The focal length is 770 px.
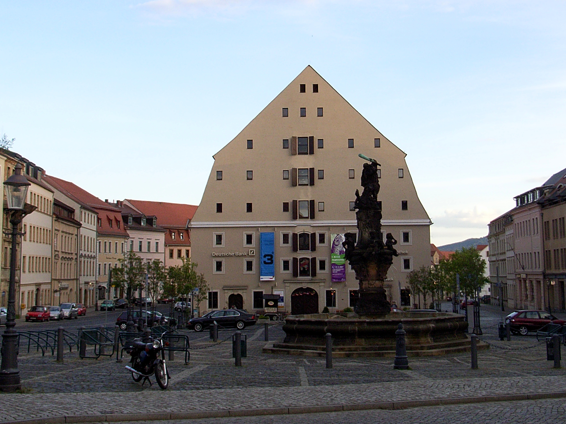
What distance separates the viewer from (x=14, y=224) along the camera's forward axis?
50.4 ft

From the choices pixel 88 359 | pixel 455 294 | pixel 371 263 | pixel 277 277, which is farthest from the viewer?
pixel 277 277

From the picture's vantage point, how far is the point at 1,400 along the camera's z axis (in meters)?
13.5

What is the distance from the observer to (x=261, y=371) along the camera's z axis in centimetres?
1953

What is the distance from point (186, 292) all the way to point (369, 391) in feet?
161

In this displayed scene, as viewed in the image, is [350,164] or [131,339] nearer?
[131,339]

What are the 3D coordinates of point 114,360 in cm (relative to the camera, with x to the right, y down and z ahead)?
(-491, 432, 2249)

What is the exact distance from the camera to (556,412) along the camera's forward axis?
41.6ft

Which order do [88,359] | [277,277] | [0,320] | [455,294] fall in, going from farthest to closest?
[277,277] → [455,294] → [0,320] → [88,359]

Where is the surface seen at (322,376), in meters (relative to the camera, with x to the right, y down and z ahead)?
(0.92, 3.85, 18.03)

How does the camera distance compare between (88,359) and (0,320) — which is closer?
(88,359)

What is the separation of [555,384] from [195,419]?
7.78 metres

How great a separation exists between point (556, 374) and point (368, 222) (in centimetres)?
1111

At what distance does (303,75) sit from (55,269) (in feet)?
104

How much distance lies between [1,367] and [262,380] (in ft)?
18.5

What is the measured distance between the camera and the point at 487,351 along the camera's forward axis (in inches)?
1021

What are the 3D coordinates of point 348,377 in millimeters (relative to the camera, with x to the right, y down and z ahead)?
(1508, 3831, 17921)

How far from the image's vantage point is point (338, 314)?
105ft

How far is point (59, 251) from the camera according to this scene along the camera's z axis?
7898 cm

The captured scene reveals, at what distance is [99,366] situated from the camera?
20372 mm

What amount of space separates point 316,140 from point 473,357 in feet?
168

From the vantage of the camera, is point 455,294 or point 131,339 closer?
point 131,339

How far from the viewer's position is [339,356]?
23.4 metres
